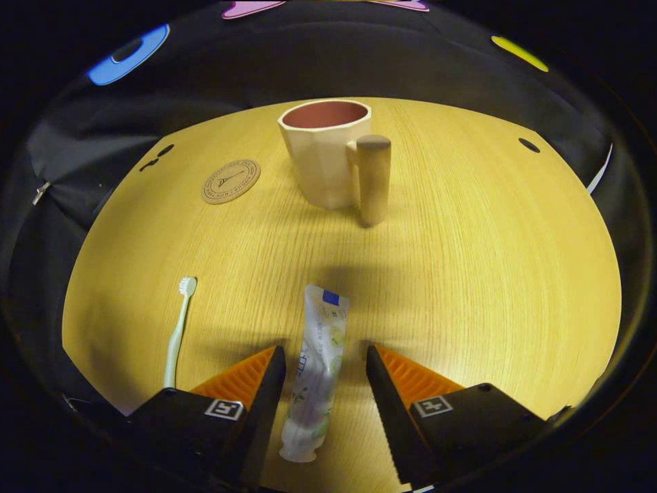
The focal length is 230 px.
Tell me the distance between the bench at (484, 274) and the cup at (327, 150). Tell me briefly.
Looks like 0.18 m.
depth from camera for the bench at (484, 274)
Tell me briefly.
Its depth is about 0.16 m.
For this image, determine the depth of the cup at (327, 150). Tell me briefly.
Estimated at 0.16 m.
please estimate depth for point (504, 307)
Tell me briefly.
Estimated at 0.14 m.
